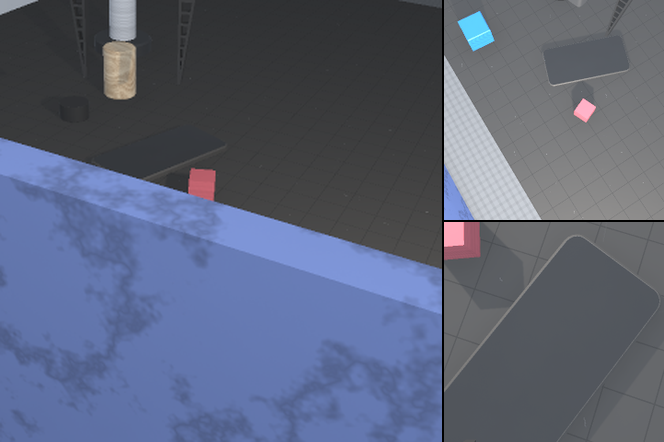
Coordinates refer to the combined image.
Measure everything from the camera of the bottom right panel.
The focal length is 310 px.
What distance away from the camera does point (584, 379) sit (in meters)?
0.196

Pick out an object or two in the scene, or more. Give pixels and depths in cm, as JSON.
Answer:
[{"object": "cube", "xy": [448, 231], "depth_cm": 18.9}]

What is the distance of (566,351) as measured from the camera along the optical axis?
19.8 centimetres

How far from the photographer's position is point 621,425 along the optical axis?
20.0 centimetres

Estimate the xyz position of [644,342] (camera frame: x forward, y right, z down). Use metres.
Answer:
(0.199, 0.058, 0.006)

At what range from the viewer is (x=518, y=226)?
8.35 inches

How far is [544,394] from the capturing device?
0.652 ft

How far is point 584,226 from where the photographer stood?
0.676ft

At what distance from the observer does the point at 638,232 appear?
7.93 inches

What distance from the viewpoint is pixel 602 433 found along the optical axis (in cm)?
20.2
